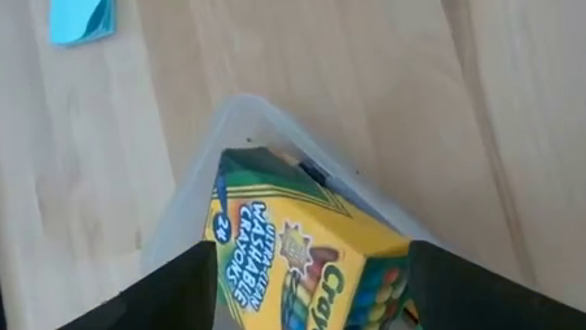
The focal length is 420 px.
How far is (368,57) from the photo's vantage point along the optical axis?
207 mm

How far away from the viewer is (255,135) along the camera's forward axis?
24.4 centimetres

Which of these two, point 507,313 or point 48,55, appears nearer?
point 507,313

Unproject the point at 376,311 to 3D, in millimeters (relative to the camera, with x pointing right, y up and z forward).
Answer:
(31, -54, 153)

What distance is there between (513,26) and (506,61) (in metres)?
0.014

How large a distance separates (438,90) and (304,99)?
69 millimetres

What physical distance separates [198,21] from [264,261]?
0.167 m

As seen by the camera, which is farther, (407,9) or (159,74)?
(159,74)

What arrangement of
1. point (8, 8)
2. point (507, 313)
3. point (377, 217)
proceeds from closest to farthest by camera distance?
point (507, 313) → point (377, 217) → point (8, 8)

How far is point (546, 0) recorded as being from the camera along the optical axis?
0.551 ft

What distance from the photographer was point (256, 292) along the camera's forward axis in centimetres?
17.9

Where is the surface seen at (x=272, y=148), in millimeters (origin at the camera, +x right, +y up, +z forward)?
(-12, 9, 238)

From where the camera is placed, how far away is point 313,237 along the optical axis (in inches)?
6.32

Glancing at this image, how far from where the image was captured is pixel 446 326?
87 millimetres

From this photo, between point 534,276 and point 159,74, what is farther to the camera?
point 159,74

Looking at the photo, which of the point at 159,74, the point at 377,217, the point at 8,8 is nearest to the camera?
the point at 377,217

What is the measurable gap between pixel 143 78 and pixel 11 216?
0.799 feet

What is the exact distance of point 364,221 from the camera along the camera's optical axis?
168 millimetres

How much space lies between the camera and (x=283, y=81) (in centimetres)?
23.3

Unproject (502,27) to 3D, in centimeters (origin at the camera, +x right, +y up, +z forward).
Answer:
(8.4, 5.5, 17.6)

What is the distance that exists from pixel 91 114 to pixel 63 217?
0.325 feet

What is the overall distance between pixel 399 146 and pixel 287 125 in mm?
58

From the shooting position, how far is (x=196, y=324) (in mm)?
85
